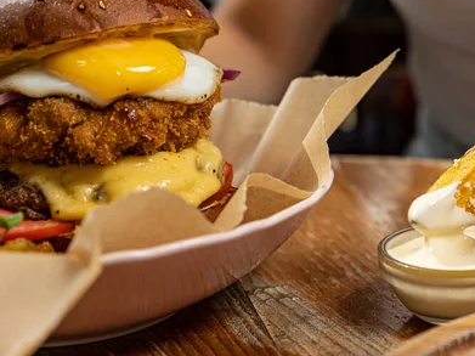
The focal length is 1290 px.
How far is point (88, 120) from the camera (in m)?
0.557
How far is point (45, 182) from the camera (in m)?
0.558
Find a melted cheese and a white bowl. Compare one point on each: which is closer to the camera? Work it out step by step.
Melted cheese: pixel (126, 179), depth: about 55.9 cm
White bowl: pixel (177, 273), depth: about 50.5 cm
Comparison: 50.5 < 55.9
Closer: white bowl
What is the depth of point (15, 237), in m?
0.533
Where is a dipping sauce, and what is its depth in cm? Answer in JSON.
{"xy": [453, 260], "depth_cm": 54.8}
